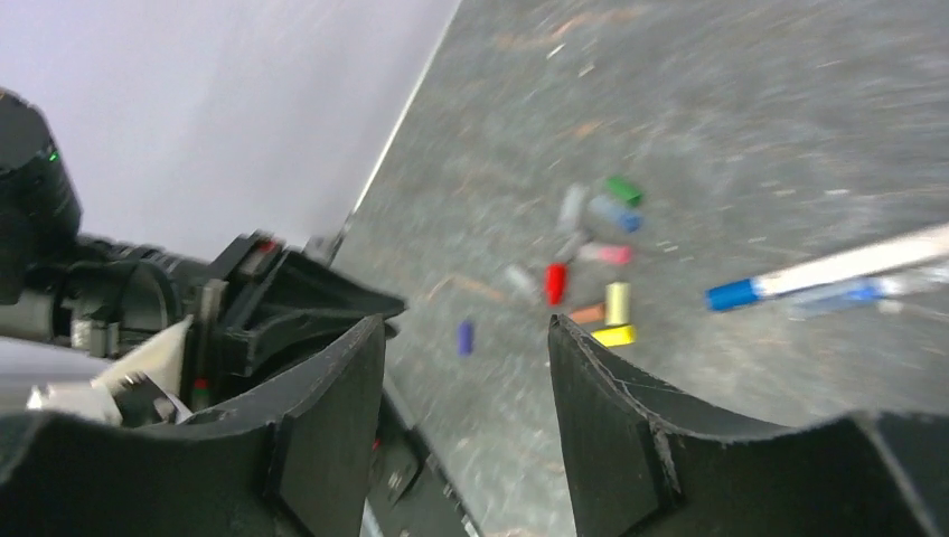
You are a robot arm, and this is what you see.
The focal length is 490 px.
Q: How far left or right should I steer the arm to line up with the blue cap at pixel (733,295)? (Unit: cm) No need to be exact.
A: 16 centimeters right or so.
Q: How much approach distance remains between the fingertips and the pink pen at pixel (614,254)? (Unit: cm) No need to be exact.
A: The pink pen at pixel (614,254): 16 centimeters.
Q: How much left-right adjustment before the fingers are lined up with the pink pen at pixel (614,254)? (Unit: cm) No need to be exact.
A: Something like 11 centimeters right.
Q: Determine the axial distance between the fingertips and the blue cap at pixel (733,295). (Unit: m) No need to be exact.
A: About 0.09 meters, forward only.
